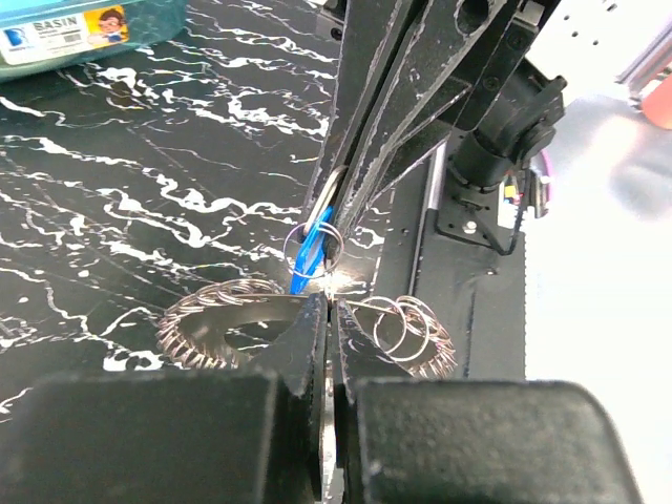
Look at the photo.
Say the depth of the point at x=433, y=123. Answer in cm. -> about 15.8 centimeters
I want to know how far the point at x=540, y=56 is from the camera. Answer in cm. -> about 35.8 centimeters
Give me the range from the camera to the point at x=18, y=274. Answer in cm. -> about 35.2 centimeters
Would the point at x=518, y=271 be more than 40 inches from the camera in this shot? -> no
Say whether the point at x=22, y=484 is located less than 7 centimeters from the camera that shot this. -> yes
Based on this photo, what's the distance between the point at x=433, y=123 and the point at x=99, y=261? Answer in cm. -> about 33.5 centimeters
